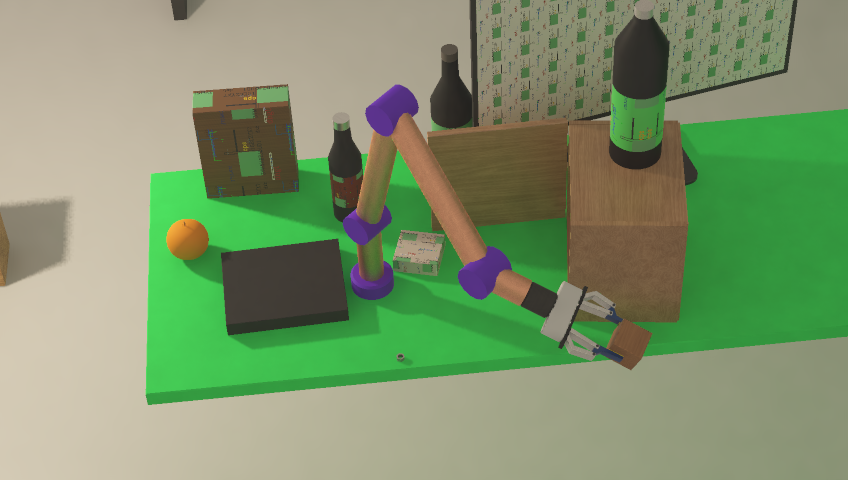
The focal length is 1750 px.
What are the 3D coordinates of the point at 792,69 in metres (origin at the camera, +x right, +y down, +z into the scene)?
(0.961, -0.445, 4.576)

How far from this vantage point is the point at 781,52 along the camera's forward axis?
3.19 metres

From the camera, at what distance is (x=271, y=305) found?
9.952ft

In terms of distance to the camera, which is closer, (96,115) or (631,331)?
(631,331)

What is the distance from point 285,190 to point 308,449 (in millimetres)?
738

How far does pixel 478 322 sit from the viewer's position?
3.02 metres

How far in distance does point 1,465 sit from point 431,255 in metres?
1.23

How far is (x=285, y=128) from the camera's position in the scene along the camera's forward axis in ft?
10.35

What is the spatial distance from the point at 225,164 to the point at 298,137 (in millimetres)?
1264

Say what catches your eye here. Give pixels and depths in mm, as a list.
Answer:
- bottle [344, 168]: 3108 mm

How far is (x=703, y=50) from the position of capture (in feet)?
10.27

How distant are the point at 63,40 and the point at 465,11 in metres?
1.10

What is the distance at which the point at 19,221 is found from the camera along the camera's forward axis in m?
4.29

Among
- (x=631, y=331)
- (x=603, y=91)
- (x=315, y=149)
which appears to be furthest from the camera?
(x=315, y=149)

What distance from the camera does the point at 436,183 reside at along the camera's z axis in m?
2.69

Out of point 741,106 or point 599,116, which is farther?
point 741,106

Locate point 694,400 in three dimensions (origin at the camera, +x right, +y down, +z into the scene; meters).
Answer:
(0.589, 0.349, 3.818)

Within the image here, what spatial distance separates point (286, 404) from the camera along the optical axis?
12.646 ft
